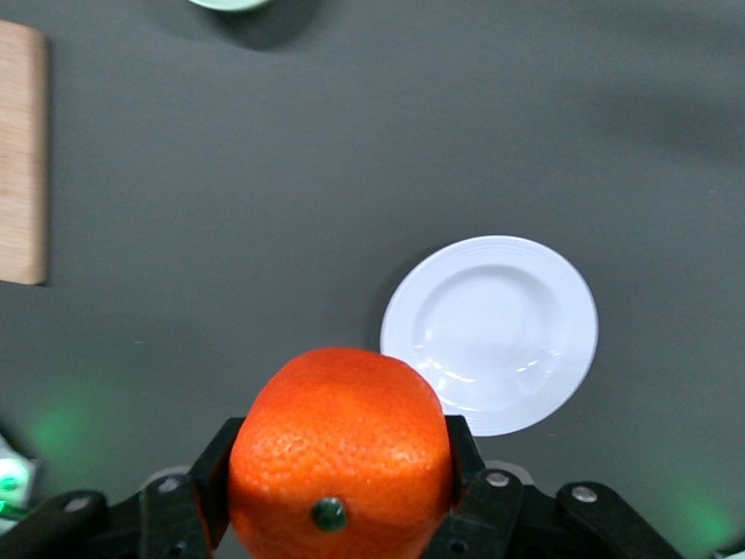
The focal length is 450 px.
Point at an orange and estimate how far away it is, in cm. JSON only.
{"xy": [340, 474], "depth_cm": 11.3}
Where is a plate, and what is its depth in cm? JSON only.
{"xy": [492, 319], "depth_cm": 47.3}
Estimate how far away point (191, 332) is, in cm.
48.4
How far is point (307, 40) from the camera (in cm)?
41.2
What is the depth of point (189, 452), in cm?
52.2
